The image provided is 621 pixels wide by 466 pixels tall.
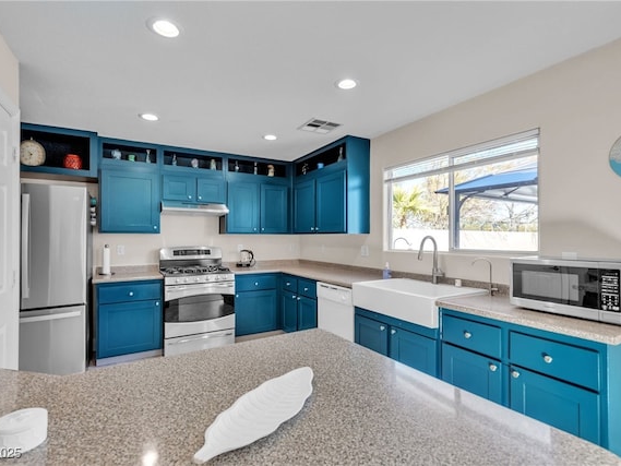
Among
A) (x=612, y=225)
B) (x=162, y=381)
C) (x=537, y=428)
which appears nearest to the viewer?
(x=537, y=428)

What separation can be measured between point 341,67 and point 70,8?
1397 mm

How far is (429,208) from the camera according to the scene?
9.93ft

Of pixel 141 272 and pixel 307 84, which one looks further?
pixel 141 272

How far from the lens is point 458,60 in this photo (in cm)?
195

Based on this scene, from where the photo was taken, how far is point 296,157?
4386 millimetres

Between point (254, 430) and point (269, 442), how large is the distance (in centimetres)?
4

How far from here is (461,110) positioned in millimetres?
2622

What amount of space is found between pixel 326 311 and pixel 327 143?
185 cm

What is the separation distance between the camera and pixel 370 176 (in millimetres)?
3548

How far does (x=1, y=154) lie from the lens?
176 centimetres

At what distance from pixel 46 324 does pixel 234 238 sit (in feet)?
7.36

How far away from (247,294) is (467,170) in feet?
8.86

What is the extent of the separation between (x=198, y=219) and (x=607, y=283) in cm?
396

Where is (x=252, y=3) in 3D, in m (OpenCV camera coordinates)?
(-0.26, -1.03, 1.48)

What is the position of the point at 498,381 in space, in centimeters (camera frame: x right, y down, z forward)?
(103, 82, 181)

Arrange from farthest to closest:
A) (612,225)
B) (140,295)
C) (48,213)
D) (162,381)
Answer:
(140,295) > (48,213) > (612,225) > (162,381)

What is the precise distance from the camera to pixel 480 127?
2.49m

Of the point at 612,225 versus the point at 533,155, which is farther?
the point at 533,155

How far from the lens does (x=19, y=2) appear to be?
147cm

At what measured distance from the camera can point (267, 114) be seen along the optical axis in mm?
2801

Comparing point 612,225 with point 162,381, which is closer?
point 162,381

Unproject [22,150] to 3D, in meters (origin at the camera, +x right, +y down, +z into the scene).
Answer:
(-2.60, -0.75, 2.95)
